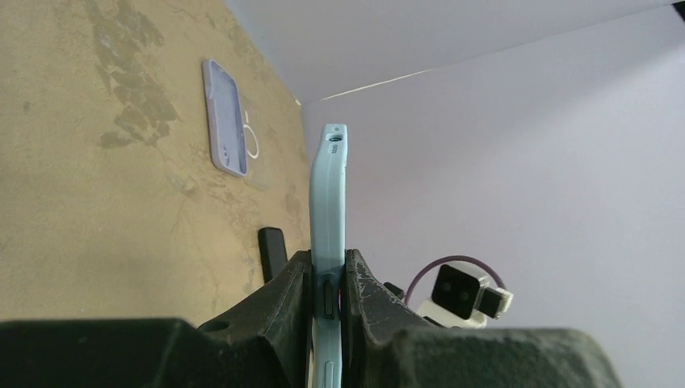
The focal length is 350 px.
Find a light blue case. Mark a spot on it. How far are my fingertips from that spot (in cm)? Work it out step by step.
Where the fingertips would meet: at (329, 256), depth ≈ 14.8 cm
Light blue case: at (326, 179), depth ≈ 10.6 cm
Ahead = object depth - fingertip depth = 10.6 - 14.8 = -4.2 cm
Right of the fingertips ≈ 0.1 cm
Down from the fingertips ≈ -3.0 cm
Straight-line distance = √(ahead² + right² + down²) = √((-4.2)² + 0.1² + (-3.0)²) = 5.2 cm
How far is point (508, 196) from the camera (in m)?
0.76
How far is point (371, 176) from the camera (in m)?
0.85
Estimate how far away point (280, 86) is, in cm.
77.0
